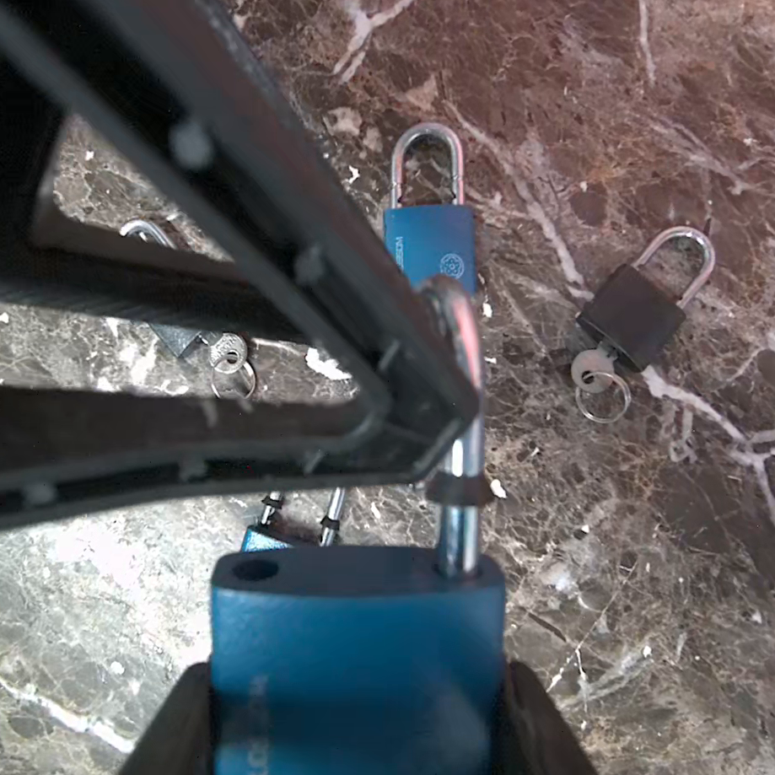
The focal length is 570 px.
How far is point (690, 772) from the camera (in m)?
0.222
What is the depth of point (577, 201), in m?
0.242
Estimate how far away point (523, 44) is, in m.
0.249
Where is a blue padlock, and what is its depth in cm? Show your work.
Location: (353, 634)
Endpoints: (212, 640), (502, 631)
Size in the image = √((502 - 212)² + (640 - 631)²) = 290 px
Actual size ≈ 4.1 cm
Depth = focal length × actual size / size in the image = 570 × 4.1 / 290 = 8.1 cm
